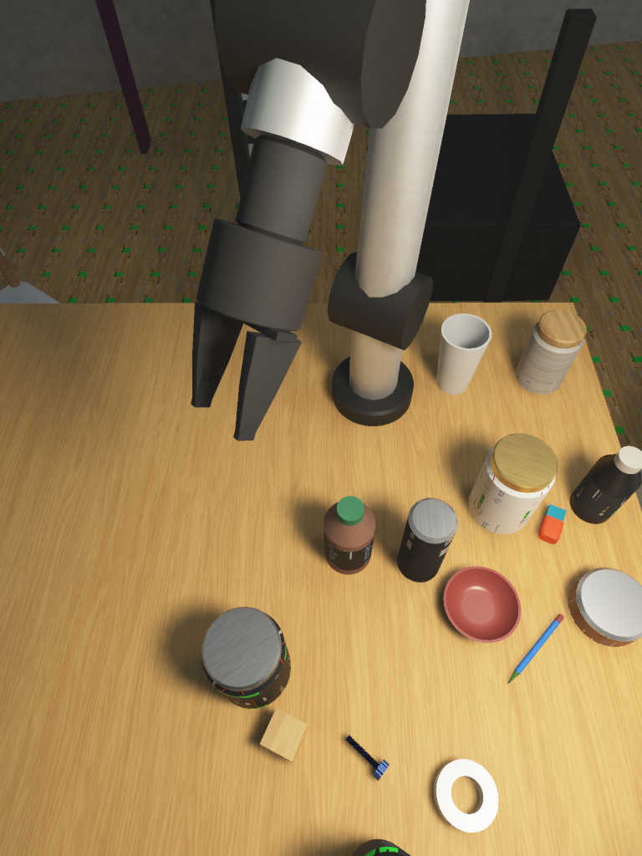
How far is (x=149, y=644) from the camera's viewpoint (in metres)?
0.658

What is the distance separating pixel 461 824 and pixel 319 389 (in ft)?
1.857

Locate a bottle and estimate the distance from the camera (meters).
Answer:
(349, 535), 0.620 meters

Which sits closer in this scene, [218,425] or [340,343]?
[218,425]

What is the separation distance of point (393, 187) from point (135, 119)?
9.028 feet

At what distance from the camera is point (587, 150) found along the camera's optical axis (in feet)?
9.384

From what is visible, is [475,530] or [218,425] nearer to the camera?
[475,530]

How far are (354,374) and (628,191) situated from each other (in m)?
2.577

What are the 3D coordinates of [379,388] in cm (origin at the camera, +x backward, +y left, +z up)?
(-78.6, -8.3, 5.6)

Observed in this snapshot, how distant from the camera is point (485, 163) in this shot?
217.9 centimetres

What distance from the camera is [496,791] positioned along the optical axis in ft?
1.823

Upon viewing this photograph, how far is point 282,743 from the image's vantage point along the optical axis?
56.7 centimetres

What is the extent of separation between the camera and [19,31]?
2.988 m

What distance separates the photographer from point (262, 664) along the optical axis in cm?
53.7

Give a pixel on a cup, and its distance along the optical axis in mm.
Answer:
(459, 359), 773 mm

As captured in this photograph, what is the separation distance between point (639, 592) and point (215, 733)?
50.5 cm

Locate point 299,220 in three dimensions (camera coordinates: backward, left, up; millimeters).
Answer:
(-373, 14, 139)

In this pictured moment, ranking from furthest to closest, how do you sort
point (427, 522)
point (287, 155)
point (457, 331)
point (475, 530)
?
point (457, 331) > point (475, 530) > point (427, 522) > point (287, 155)

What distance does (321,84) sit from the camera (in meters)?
0.333
